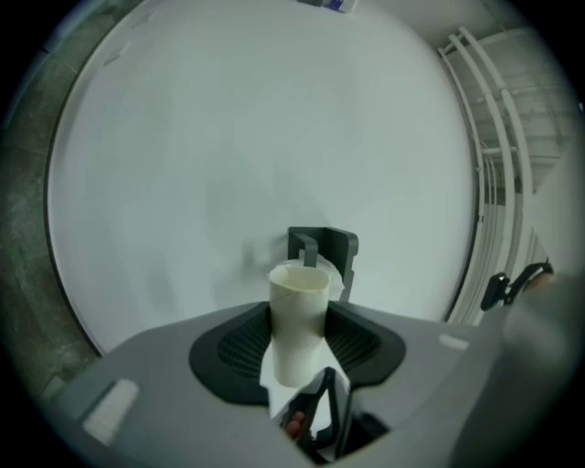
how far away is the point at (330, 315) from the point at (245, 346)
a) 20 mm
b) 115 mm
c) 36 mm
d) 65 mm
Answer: d) 65 mm
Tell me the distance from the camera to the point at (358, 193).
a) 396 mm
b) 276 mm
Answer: b) 276 mm
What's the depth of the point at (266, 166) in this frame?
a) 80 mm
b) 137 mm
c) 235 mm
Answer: c) 235 mm
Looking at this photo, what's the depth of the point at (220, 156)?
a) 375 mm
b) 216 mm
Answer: b) 216 mm
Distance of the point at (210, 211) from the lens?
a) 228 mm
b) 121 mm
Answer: a) 228 mm
